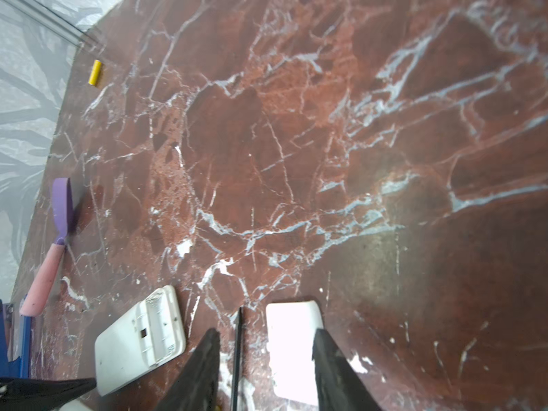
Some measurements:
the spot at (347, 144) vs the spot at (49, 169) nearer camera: the spot at (347, 144)
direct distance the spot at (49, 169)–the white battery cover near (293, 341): 63.8 centimeters
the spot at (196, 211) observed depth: 20.9 centimeters
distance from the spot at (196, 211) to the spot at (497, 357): 20.3 centimeters
